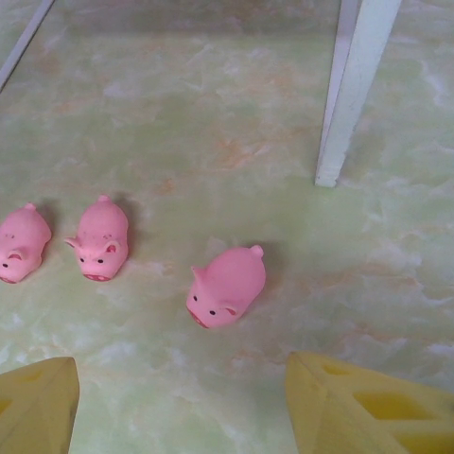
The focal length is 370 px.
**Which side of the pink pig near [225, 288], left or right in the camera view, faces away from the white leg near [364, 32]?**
left

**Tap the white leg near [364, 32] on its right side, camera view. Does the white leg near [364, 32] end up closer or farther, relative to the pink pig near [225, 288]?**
closer

